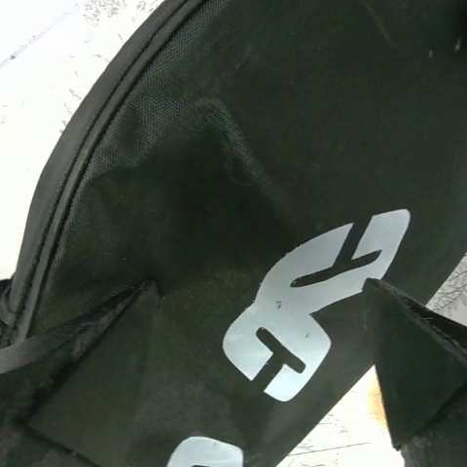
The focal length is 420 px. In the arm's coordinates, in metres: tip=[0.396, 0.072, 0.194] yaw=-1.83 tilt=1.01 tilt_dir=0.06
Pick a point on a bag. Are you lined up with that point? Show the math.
Bag: at (233, 174)
Spot straight below the gripper: (377, 275)
Offset right in the image ≈ 0.004 m
Offset up in the image ≈ 0.037 m
Image right, in the arm's axes = (cos(yaw), sin(yaw)) = (cos(-1.83), sin(-1.83)) = (-0.256, -0.967)
Image up, in the arm's axes = (-sin(yaw), cos(yaw)) = (0.967, -0.256)
Move = offset right × image right + offset up × image up = 0.004 × (-0.256, -0.967) + 0.037 × (0.967, -0.256) = (0.035, -0.013) m
Goal = tip + move = (0.396, 0.072) + (0.035, -0.013) = (0.431, 0.059) m
Length of the move = √(0.035² + (-0.013)²) = 0.037 m
Lined up (within 0.02 m)? 0.037 ≥ 0.02, so no
